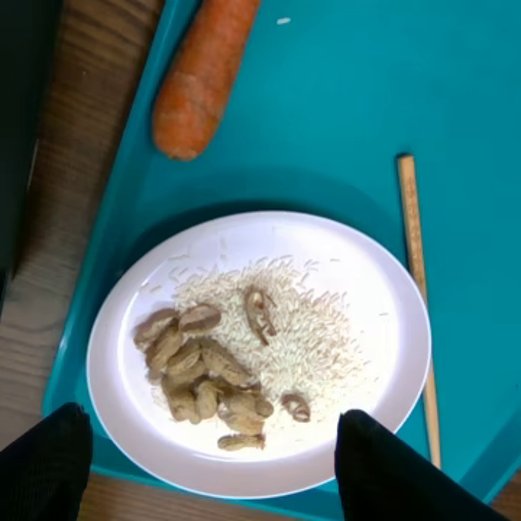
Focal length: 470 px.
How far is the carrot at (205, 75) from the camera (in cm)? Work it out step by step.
Actual size: about 2.5 cm
Endpoints: (172, 65), (231, 84)
Apparent size = sqrt((231 - 172)^2 + (84 - 65)^2) = 62 px
Depth = focal length * actual size / apparent size = 470 * 2.5 / 62 = 19.0 cm
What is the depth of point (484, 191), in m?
0.240
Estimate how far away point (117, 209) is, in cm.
22.1
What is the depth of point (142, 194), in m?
0.228
